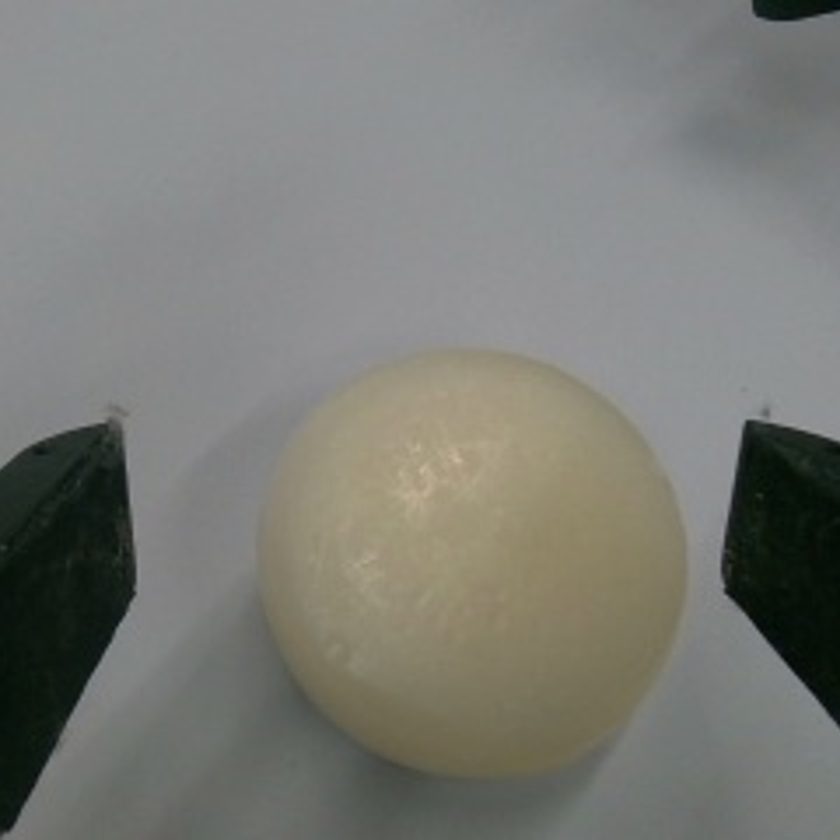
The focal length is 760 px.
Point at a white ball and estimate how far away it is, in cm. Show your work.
Location: (470, 533)
Endpoints: (260, 563), (684, 563)
Apparent size = 684 - 260 = 424 px
True size ≈ 6.1 cm
Distance = focal length * true size / apparent size = 760 * 6.1 / 424 = 10.9 cm
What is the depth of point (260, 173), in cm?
18.7
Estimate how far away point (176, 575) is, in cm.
13.9
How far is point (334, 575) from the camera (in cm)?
10.6
